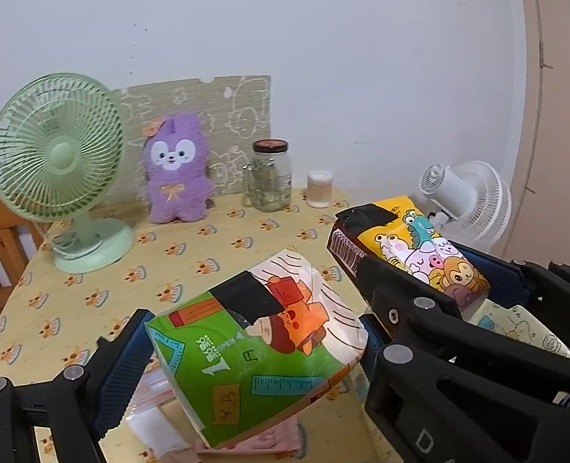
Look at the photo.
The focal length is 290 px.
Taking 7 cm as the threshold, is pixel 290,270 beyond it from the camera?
yep

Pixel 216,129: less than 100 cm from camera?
yep

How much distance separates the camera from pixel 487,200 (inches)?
25.1 in

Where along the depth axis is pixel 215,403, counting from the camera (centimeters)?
7.9 cm

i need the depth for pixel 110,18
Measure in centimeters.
40.0 cm

